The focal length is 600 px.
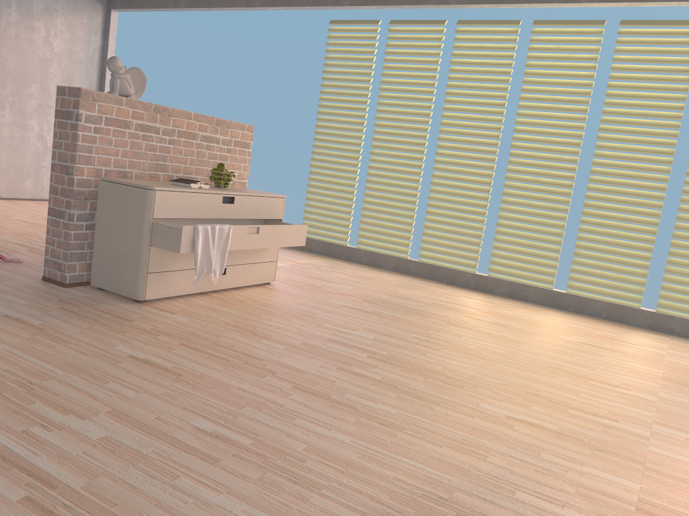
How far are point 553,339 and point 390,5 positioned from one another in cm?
332

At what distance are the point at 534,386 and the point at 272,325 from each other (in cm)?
130

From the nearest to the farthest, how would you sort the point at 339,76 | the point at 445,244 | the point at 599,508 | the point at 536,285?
the point at 599,508 < the point at 536,285 < the point at 445,244 < the point at 339,76

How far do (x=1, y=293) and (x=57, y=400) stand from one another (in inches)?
53.6

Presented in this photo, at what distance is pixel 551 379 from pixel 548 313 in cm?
175

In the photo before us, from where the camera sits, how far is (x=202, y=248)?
10.1 ft

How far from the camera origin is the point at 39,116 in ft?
21.9

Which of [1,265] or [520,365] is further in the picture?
[1,265]

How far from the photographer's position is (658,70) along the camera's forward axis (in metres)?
4.31

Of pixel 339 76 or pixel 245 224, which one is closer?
pixel 245 224

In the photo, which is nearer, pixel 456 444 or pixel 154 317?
pixel 456 444

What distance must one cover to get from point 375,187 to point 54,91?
4.00 meters

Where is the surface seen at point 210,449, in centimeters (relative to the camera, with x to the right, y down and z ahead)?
(-38, 54, 168)

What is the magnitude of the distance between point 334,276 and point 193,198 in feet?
5.61

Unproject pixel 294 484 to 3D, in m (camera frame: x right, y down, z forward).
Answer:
(-0.13, 0.59, 1.56)

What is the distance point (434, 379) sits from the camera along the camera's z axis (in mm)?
2573

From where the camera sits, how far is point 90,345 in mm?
2385

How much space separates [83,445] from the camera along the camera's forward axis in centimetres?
160

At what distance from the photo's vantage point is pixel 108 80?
286 inches

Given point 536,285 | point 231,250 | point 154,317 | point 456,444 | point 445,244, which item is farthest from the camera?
point 445,244

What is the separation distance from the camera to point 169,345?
2522mm

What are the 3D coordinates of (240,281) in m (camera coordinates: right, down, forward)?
(-0.65, 0.15, 3.76)

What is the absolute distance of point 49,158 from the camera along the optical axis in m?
6.88
